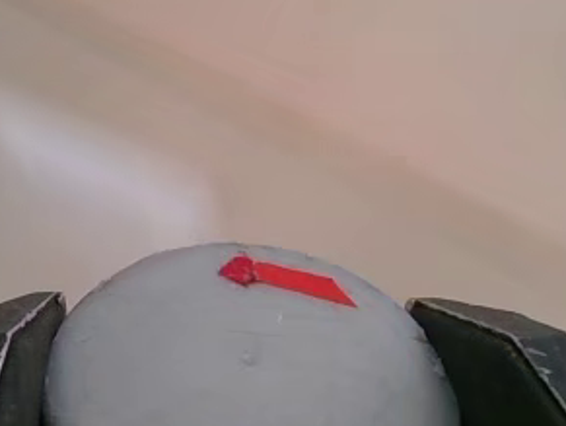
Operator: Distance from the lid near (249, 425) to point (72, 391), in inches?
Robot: 0.8 inches
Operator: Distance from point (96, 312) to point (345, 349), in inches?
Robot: 1.2 inches
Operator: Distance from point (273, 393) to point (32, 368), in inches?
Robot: 1.0 inches
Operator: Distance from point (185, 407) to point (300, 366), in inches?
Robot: 0.6 inches
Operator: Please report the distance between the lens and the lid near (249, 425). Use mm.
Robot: 79 millimetres
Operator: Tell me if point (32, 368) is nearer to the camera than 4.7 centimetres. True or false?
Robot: false
